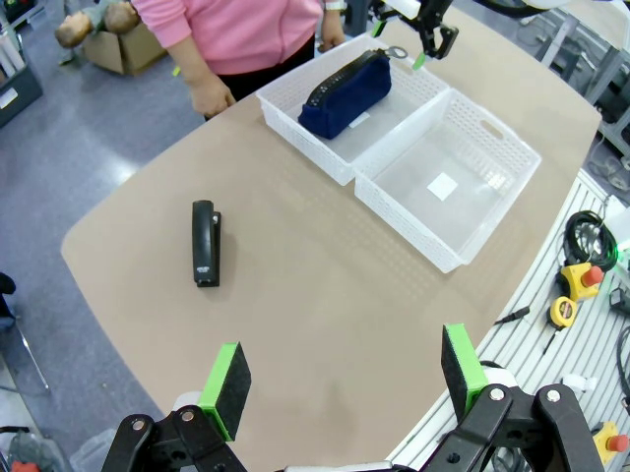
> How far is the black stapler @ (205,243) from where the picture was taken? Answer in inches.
Around 18.6 inches.
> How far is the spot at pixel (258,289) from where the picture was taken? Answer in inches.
Around 19.6 inches.
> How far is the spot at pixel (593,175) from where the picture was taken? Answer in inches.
Around 70.5 inches.
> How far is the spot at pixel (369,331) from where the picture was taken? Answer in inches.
Around 19.0 inches.
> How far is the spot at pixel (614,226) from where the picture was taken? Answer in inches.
Around 27.3 inches.
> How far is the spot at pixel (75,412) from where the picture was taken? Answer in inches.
Around 44.7 inches.
